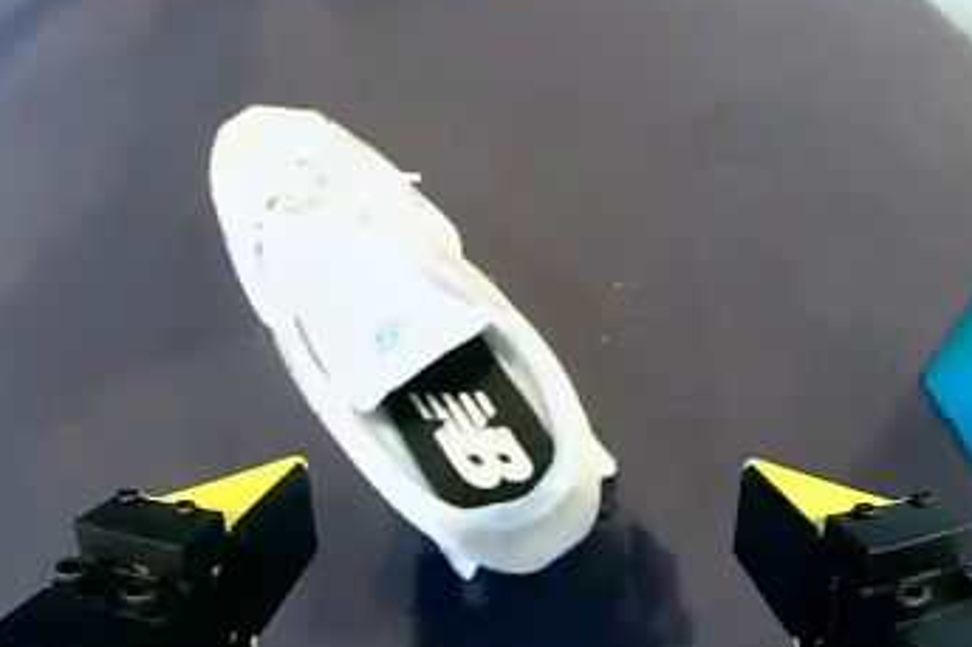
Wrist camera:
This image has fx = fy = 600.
What width must the gripper clear to close on the shoe? [centimetres] Answer in JSON.
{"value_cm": 8.7}
The dark insole is how far from the camera? [centimetres] Answer in JSON.
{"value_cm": 25.2}
